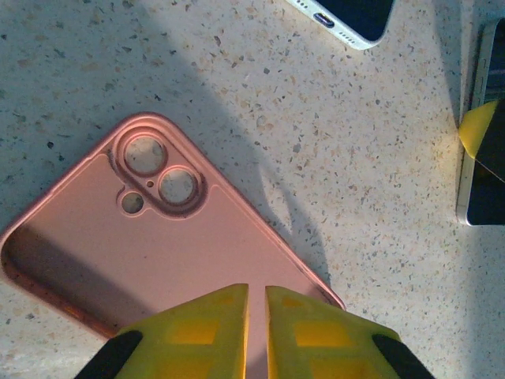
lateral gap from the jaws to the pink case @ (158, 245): Left 1.6 inches.
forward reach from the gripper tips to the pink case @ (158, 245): 1.3 inches.
